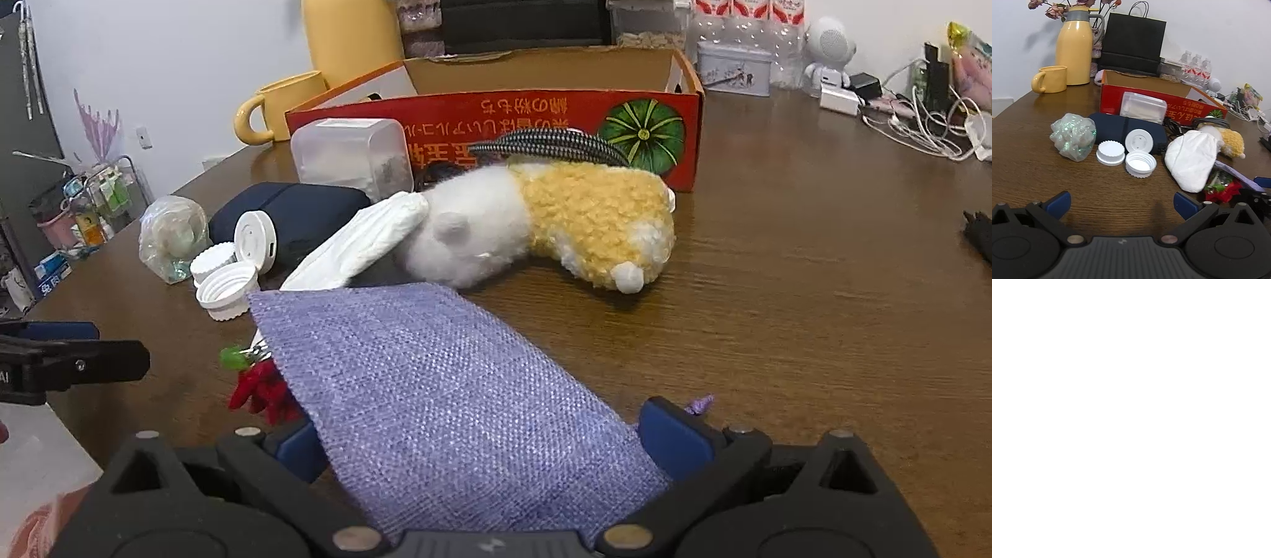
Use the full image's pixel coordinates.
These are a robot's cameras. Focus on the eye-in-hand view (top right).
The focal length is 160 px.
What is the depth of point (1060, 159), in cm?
21.4
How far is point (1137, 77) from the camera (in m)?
0.486
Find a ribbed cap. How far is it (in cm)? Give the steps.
Location: (1110, 153)
Edge pixels: (1096, 153), (1124, 153)
Size in the image = 1124 - 1096 = 28 px
True size ≈ 4.0 cm
Distance from the camera = focal length · true size / size in the image = 160 · 4.0 / 28 = 22.9 cm
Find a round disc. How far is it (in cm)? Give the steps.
Location: (1138, 140)
Edge pixels: (1124, 140), (1153, 141)
Size in the image = √((1153 - 1124)² + (141 - 140)²) = 29 px
True size ≈ 4.1 cm
Distance from the camera = focal length · true size / size in the image = 160 · 4.1 / 29 = 22.6 cm
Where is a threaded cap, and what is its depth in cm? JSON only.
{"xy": [1141, 164], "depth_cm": 20.7}
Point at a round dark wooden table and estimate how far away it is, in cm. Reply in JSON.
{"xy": [1015, 163], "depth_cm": 19.1}
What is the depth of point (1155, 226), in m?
0.155
